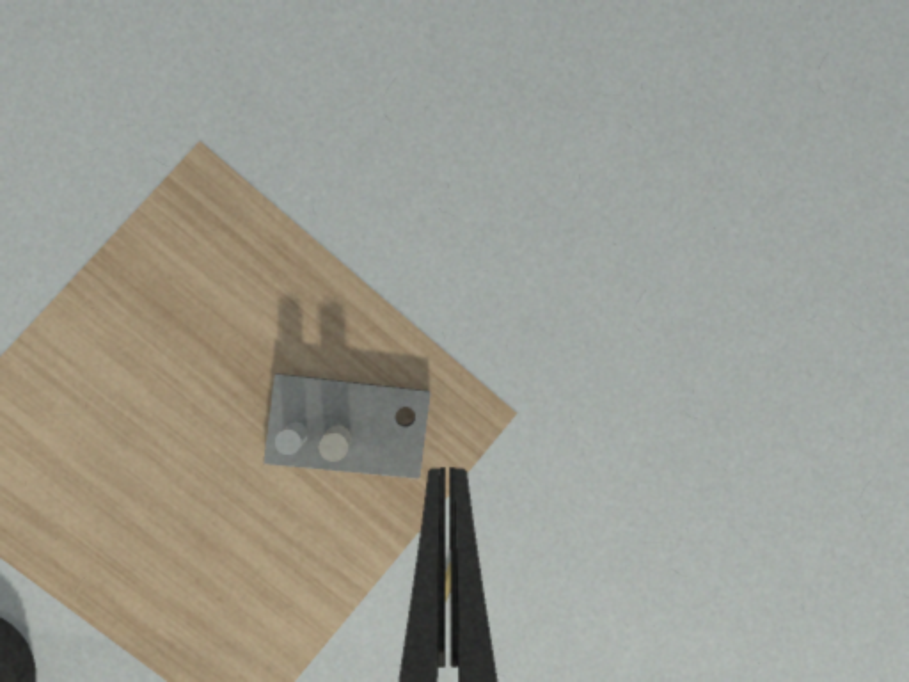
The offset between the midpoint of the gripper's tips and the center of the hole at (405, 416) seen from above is 2.1 cm.
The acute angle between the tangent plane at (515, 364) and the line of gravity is 90°.
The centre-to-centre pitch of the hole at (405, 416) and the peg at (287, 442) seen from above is 7.0 cm.
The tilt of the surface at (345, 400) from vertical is 90°.
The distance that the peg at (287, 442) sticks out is 2.9 cm.
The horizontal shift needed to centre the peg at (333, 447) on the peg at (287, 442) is 2.6 cm.
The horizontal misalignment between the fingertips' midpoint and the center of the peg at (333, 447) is 5.7 cm.
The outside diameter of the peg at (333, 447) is 1.7 cm.
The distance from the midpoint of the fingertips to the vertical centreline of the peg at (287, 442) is 7.8 cm.
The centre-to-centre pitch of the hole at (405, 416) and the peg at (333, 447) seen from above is 4.5 cm.
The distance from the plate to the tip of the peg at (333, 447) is 2.9 cm.
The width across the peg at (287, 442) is 1.5 cm.
